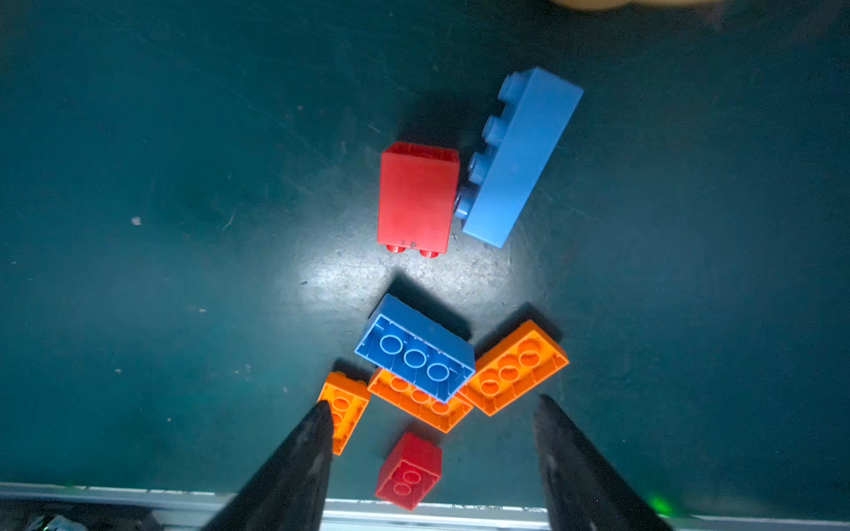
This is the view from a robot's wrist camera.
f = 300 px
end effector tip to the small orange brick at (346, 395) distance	4.8 inches
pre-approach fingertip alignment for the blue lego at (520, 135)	1.4 inches right / 3.0 inches up
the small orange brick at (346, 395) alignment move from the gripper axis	2.1 inches left / 3.2 inches down
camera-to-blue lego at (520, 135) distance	4.4 inches
